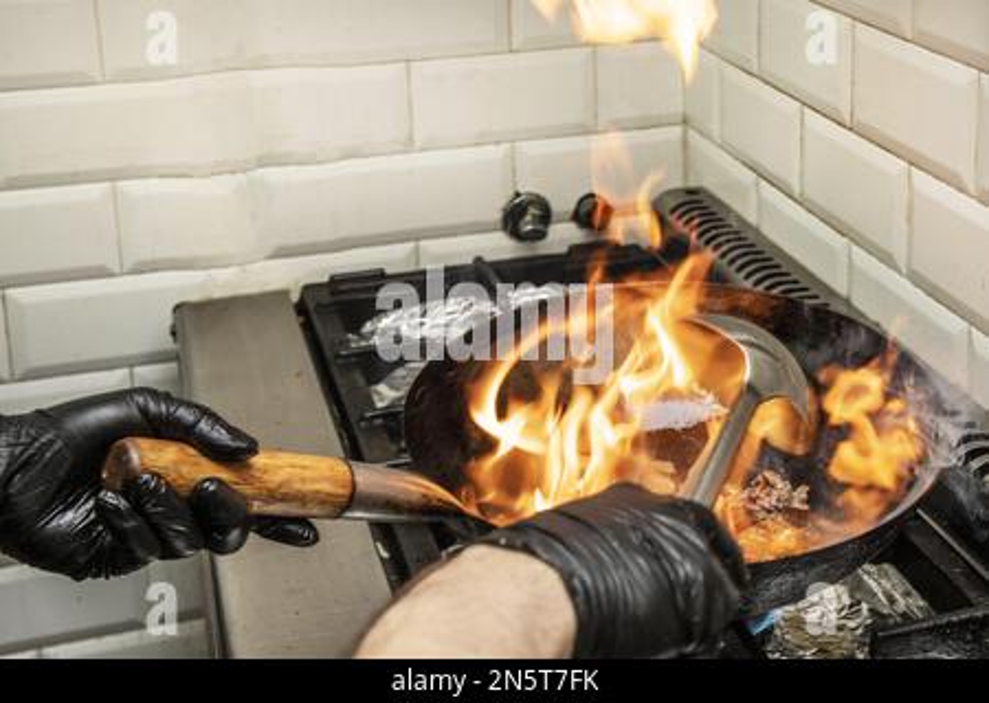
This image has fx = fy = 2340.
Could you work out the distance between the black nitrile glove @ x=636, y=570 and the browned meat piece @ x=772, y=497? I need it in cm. roughly 31.7 cm
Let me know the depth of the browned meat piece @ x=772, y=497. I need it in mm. Depth: 1556 mm.
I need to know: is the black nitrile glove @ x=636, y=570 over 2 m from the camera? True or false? False
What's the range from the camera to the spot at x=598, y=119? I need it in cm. About 195.6 cm from the camera.
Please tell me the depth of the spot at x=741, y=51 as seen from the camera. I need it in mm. It's roughly 1879 mm from the lens.
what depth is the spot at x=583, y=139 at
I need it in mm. 1961 mm.
